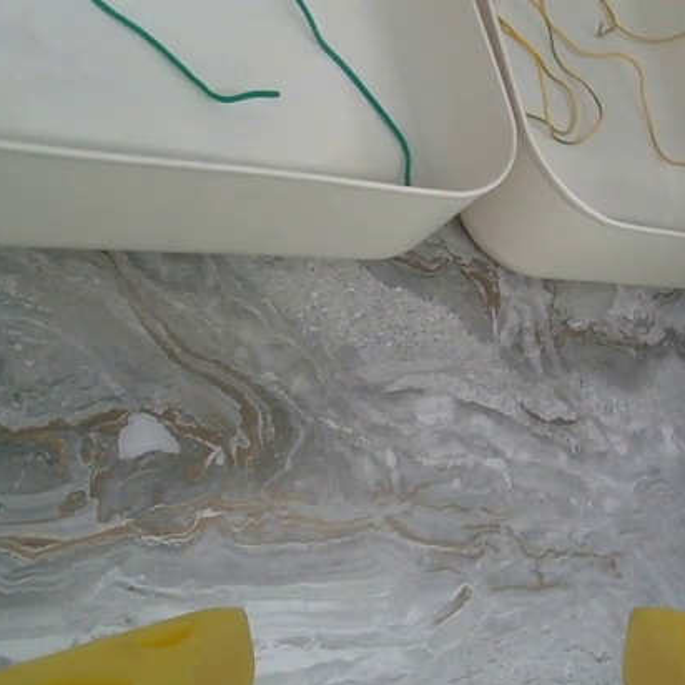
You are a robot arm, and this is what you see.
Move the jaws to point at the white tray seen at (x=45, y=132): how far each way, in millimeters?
left: 157 mm, then up: 57 mm
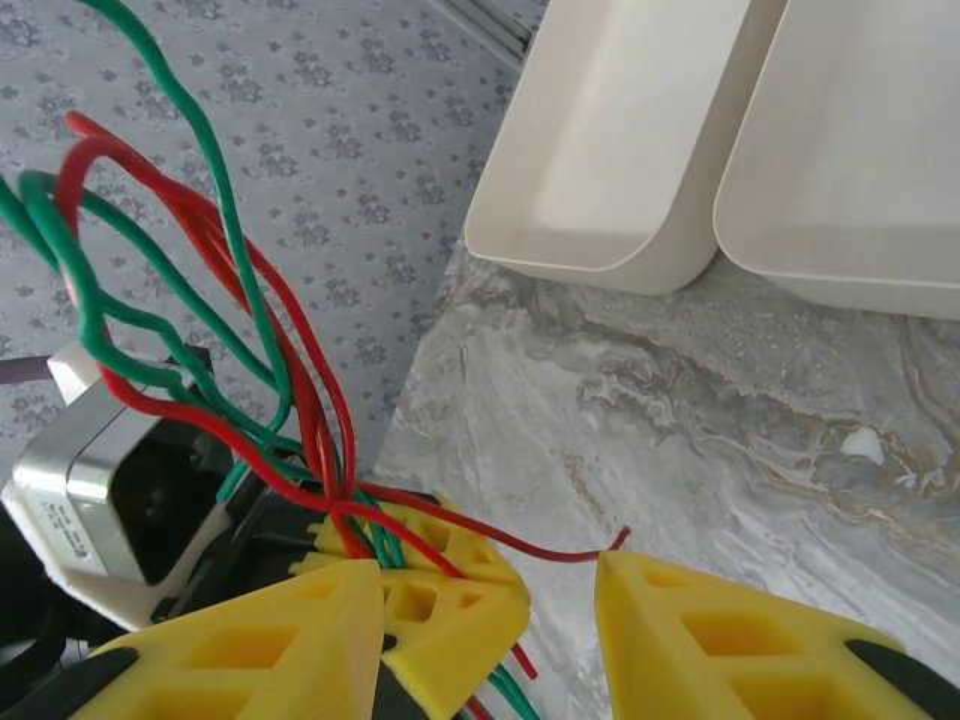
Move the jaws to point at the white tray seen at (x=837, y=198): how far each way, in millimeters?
right: 225 mm, then up: 8 mm
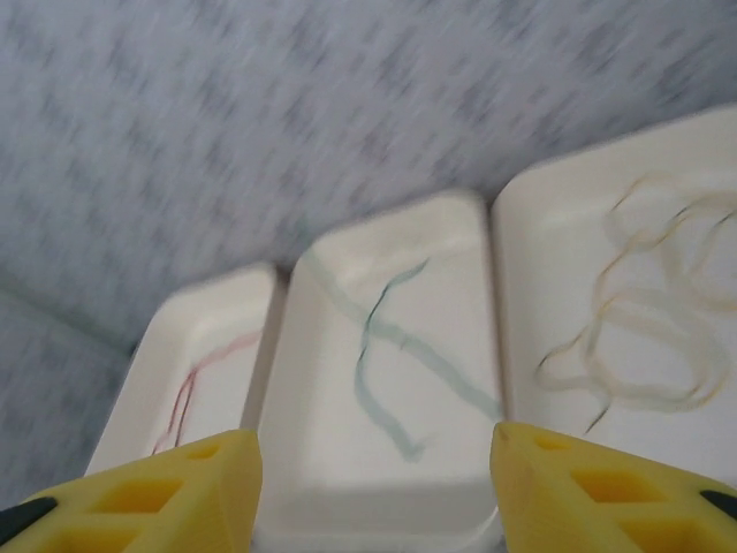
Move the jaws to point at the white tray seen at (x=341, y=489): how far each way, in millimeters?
left: 30 mm, then down: 324 mm
